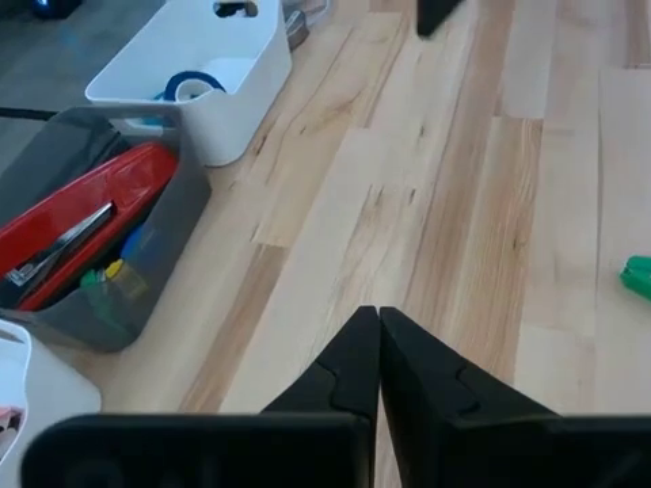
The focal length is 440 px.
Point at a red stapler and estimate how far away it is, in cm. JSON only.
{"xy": [35, 255], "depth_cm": 33.5}
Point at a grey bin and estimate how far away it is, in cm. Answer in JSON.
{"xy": [96, 319], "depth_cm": 28.9}
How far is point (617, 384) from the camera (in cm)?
25.3
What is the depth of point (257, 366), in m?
0.300
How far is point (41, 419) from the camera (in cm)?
25.2
